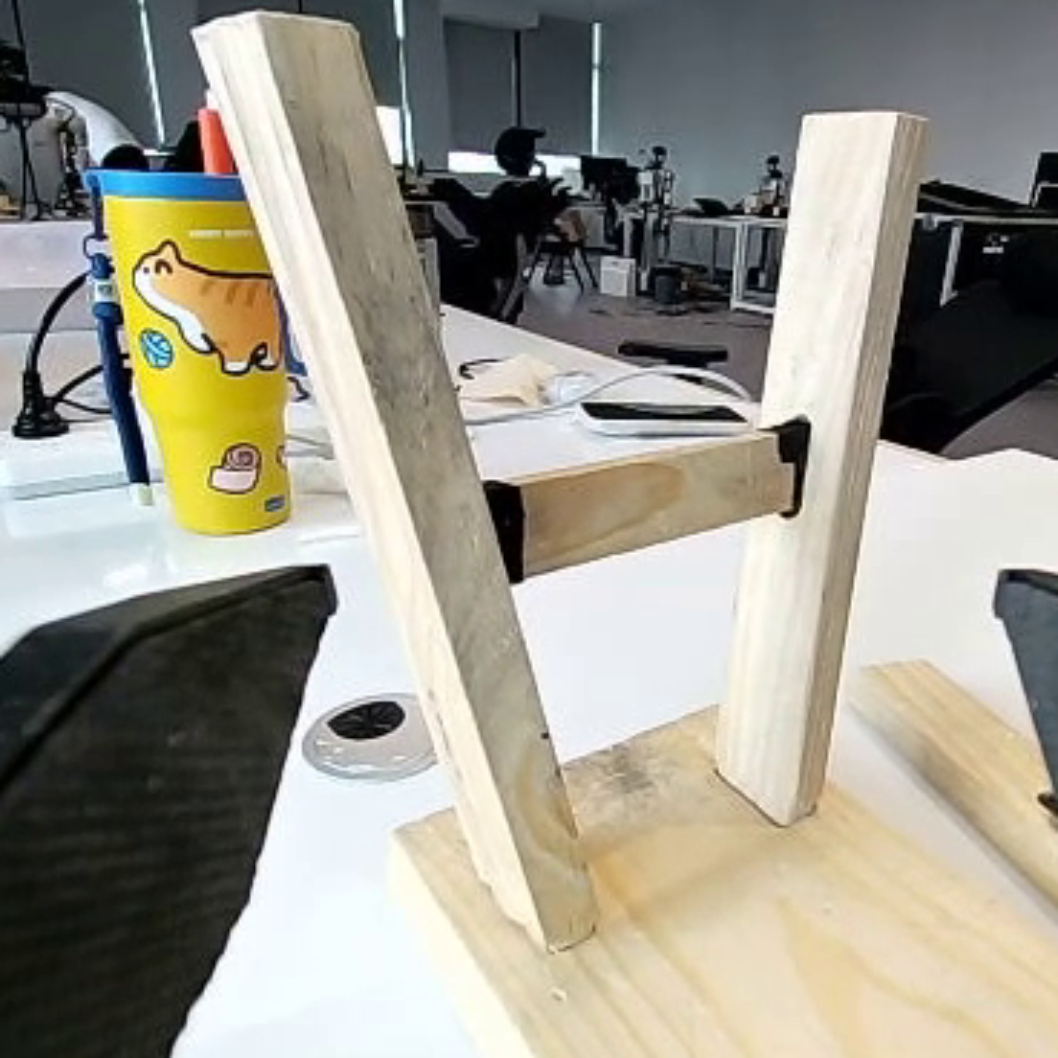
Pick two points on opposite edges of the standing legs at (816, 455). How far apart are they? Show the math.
True size ≈ 21.3 cm
Edges: (764, 812), (867, 112)
Size in pixels = √((867 − 764)² + (812 − 112)²) = 708 px
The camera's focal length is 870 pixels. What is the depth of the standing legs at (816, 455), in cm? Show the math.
Distance from the camera = focal length × true size ÷ size in pixels = 870 × 21.3 ÷ 708 = 26.2 cm
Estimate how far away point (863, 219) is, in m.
0.249
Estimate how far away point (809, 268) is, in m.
0.263
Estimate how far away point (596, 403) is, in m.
0.832
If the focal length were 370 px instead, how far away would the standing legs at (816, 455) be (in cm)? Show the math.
Distance from the camera = focal length × true size ÷ size in pixels = 370 × 21.3 ÷ 708 = 11.1 cm
